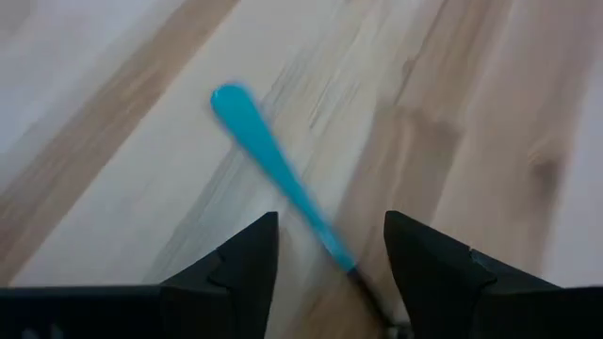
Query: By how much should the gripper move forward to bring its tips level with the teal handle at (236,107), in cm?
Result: Still 4.2 cm.
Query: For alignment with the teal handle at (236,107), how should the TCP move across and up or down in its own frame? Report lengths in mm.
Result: It's 41 mm to the left and 36 mm up.
